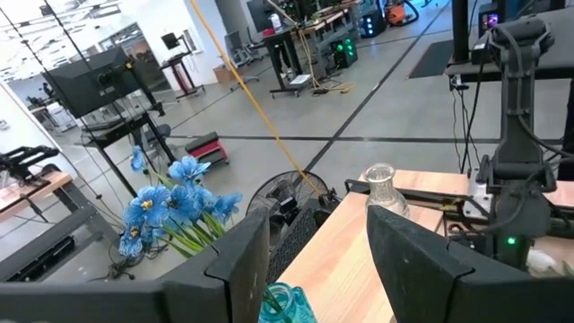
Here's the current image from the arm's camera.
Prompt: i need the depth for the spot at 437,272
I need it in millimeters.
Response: Depth: 62 mm.

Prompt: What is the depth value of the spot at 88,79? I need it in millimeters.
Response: Depth: 2110 mm.

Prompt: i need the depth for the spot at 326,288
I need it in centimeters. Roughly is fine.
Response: Maybe 47 cm.

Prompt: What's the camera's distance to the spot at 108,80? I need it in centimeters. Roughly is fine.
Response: 219 cm, roughly.

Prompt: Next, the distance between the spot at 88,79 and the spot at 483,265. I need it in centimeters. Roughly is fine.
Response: Around 263 cm.

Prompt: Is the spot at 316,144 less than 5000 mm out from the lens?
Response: Yep

